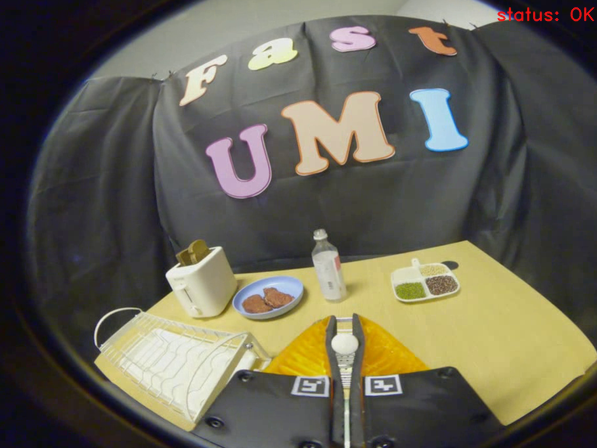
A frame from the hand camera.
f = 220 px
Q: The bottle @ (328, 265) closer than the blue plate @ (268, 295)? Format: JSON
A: {"value": true}
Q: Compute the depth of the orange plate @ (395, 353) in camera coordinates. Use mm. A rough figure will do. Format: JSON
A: {"value_mm": 80}
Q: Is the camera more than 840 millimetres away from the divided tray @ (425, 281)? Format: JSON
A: {"value": false}
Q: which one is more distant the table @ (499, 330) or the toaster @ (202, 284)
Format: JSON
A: {"value": "toaster"}
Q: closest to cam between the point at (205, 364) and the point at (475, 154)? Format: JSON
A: {"value": "point at (205, 364)"}
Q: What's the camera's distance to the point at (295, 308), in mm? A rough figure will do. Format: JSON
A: {"value_mm": 511}
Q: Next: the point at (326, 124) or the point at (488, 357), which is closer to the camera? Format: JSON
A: {"value": "point at (488, 357)"}
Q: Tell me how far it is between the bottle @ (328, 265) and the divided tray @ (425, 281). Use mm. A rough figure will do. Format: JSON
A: {"value_mm": 241}
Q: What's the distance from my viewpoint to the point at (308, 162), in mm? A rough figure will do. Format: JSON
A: {"value_mm": 787}
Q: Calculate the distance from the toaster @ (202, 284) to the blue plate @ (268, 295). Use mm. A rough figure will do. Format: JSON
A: {"value_mm": 193}
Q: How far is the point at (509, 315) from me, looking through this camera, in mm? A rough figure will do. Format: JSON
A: {"value_mm": 220}
